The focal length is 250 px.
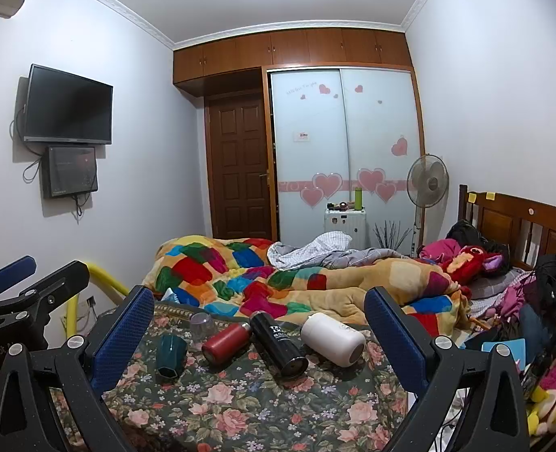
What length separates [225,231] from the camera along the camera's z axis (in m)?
3.223

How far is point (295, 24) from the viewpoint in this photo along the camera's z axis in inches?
75.64

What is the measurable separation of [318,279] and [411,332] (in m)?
0.945

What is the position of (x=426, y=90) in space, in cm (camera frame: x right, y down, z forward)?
(142.2, -123.3, 179.0)

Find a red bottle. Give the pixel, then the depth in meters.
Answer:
[226, 343], 0.498 meters

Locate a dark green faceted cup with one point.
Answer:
(170, 359)

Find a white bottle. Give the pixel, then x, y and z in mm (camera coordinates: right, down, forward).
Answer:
(332,339), at (115, 229, 465)

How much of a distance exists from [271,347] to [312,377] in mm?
109

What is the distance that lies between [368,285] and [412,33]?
2450 millimetres

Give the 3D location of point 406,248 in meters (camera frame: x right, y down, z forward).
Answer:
(1.283, 0.223, 2.248)

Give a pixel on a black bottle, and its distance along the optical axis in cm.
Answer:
(279, 344), 47.7 cm

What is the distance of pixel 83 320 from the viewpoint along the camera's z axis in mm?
1134

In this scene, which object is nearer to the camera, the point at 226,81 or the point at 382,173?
the point at 382,173

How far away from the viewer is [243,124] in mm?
2890

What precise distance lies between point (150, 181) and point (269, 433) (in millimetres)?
2140

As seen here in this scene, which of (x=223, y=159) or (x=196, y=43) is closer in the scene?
(x=196, y=43)

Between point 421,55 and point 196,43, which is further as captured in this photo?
point 196,43

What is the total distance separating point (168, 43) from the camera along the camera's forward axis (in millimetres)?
1974

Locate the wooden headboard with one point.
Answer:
(528,222)

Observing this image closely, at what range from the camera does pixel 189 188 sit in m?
2.792

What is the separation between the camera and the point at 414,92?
1976 mm

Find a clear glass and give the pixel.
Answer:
(203, 326)

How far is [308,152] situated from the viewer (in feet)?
7.515
